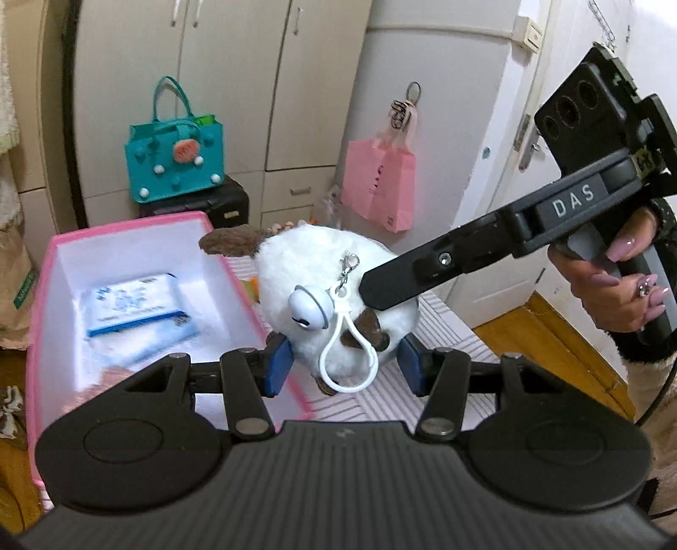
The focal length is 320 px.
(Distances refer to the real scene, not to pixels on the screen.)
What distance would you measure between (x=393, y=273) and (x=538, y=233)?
0.06m

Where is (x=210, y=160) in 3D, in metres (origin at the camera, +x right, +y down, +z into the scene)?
(-0.381, -0.289, 0.825)

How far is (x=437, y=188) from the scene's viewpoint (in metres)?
0.90

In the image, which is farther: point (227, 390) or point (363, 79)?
point (363, 79)

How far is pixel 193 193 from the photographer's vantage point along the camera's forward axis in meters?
0.85

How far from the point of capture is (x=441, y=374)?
0.09 metres

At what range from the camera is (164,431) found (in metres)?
0.05

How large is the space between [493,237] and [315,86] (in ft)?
3.75

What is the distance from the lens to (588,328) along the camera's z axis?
1.26 m

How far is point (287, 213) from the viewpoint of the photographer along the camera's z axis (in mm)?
1320

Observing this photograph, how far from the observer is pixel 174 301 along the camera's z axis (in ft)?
1.05

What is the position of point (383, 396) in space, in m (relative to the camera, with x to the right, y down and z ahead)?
(0.045, 0.149, 0.324)

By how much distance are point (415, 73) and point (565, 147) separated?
0.93m

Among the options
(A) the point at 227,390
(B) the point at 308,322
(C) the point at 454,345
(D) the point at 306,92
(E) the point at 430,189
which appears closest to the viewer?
(A) the point at 227,390

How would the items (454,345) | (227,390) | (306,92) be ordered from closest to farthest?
1. (227,390)
2. (454,345)
3. (306,92)

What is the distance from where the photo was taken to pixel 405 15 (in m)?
0.85

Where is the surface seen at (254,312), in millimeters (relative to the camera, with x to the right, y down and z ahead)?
(-72, 42, 249)

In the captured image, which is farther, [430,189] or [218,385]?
[430,189]

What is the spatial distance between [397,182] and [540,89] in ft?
1.79

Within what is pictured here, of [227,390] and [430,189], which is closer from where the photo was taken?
[227,390]

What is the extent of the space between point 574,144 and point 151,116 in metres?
1.02

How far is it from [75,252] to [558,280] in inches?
73.60

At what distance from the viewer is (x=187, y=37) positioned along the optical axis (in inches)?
26.78
